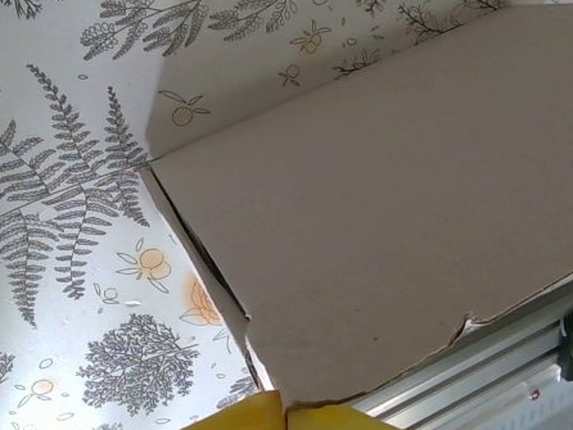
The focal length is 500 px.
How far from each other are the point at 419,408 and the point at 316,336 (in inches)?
11.91

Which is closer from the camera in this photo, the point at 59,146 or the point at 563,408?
the point at 59,146

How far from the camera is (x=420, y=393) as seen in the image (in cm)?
35.7

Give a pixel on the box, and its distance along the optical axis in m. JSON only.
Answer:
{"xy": [442, 208], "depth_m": 0.125}

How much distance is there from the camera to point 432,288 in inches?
4.12

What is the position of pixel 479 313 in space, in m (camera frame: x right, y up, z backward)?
(0.037, -0.019, -0.097)

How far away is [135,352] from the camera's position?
0.245 m

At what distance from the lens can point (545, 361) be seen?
40.9cm

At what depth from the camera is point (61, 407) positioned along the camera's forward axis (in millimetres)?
240

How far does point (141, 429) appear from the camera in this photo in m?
0.266

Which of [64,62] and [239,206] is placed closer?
[239,206]

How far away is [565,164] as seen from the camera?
127mm

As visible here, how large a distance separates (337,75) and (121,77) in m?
0.095

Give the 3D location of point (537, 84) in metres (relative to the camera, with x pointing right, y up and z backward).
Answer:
(0.083, 0.043, -0.167)

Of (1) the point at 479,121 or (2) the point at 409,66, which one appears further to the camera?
(2) the point at 409,66

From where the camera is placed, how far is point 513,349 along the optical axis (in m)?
0.385

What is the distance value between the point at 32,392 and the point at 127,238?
0.293 feet

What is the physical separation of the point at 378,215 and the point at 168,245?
128 millimetres
